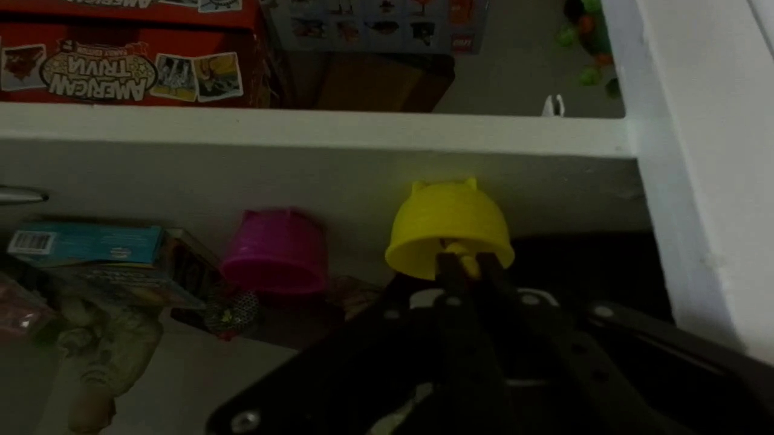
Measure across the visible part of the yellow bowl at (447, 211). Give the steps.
Actual size ≈ 5.3 cm
Edges: (390, 234), (507, 225)
Size in pixels = √((507 - 390)² + (234 - 225)²) = 117 px
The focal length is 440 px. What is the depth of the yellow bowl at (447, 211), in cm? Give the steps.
Depth = focal length · actual size / size in pixels = 440 · 5.3 / 117 = 19.9 cm
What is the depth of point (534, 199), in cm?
22.4
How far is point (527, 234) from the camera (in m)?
0.259
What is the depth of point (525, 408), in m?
0.088
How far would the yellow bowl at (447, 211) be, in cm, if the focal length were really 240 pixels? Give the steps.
Depth = focal length · actual size / size in pixels = 240 · 5.3 / 117 = 10.9 cm
